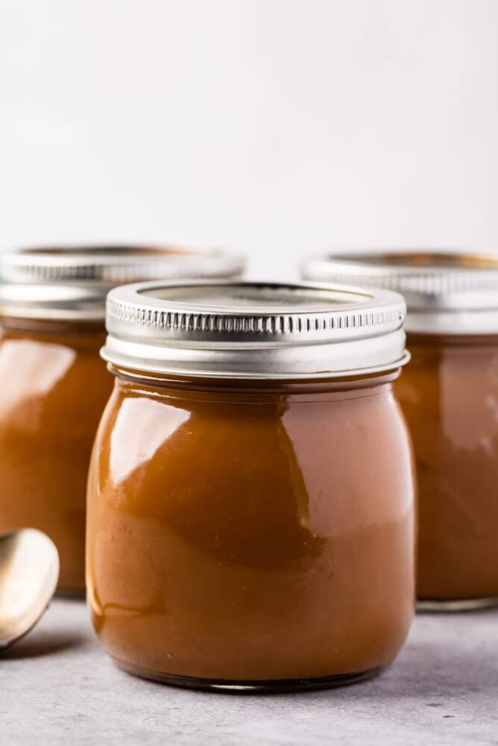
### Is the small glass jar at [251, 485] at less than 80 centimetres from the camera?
Yes

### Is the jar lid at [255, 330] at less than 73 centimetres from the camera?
Yes

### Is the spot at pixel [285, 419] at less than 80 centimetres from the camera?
Yes

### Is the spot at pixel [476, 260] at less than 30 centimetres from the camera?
No

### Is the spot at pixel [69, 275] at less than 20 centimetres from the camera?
No

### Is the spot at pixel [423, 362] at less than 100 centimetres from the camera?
Yes

